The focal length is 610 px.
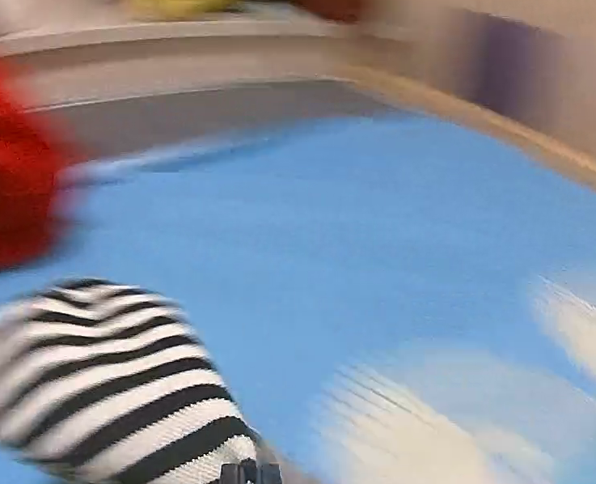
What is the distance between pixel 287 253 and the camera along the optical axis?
63.1 centimetres

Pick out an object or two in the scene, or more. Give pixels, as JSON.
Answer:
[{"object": "black-and-white striped knit garment", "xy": [108, 384]}]

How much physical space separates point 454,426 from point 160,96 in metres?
0.820

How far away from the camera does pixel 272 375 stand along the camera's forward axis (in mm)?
462

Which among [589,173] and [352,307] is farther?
[589,173]

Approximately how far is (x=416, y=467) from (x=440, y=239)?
365 mm

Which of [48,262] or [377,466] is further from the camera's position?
[48,262]

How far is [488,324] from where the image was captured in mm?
567

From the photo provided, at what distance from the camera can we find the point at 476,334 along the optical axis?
550mm

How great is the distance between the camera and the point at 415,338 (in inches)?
20.88

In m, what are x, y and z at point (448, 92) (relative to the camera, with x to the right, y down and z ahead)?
(0.352, -0.356, 1.352)

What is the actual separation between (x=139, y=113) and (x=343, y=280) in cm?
52.9

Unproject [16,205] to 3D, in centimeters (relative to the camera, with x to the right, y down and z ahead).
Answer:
(-25.8, -4.1, 51.3)

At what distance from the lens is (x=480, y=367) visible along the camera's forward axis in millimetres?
505

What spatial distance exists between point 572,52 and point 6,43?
113.7 centimetres

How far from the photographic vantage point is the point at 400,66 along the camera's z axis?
1.445 m

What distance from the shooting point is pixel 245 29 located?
116.8 centimetres
